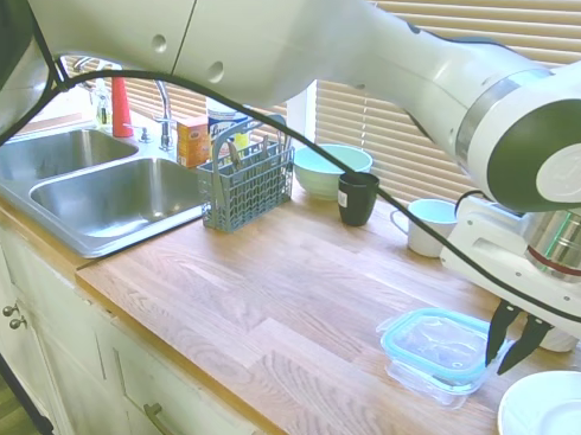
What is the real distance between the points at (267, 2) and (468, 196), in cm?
32.7
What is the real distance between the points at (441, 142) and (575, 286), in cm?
17.9
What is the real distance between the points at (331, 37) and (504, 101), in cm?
14.0
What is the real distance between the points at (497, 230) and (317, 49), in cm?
28.8
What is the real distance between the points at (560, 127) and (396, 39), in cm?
13.6
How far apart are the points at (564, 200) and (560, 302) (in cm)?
15.3
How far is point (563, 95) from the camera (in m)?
0.291
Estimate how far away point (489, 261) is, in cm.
45.8
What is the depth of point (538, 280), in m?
0.429
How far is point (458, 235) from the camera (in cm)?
47.2
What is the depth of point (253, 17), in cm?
22.1
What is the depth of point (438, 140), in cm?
39.1
